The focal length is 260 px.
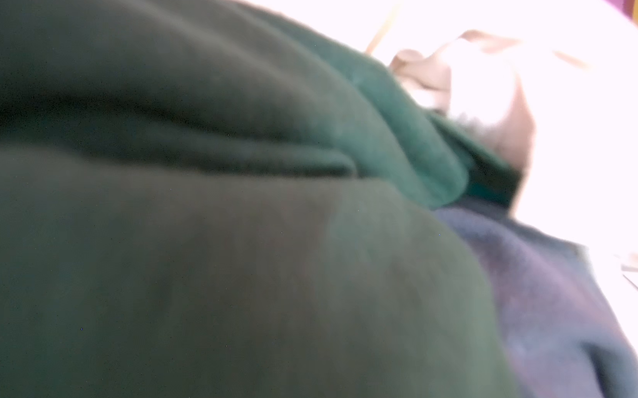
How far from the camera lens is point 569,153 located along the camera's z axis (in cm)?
7.6

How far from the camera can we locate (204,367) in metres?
0.044

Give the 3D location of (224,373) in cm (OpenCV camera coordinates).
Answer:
(-1.7, 2.9, 4.4)

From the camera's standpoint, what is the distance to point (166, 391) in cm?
4.0

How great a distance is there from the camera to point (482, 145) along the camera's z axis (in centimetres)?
7.8

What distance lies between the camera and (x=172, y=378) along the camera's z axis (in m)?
0.042

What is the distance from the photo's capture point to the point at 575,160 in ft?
0.257

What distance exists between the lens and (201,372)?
43mm

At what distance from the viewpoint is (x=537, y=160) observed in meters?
0.076

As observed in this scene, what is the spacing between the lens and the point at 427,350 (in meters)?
0.057
